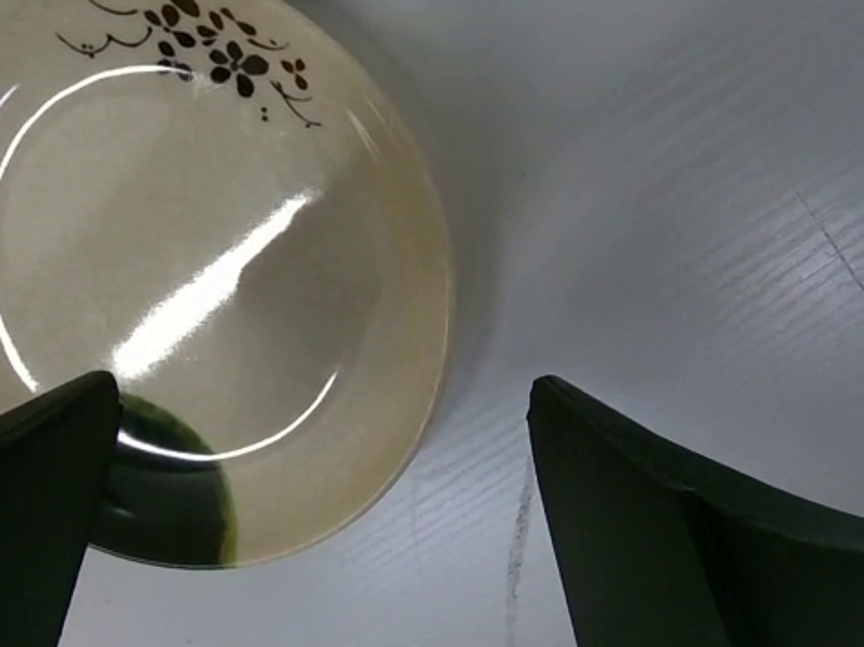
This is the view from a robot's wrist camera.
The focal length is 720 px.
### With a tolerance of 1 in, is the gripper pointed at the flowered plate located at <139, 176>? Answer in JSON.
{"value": false}

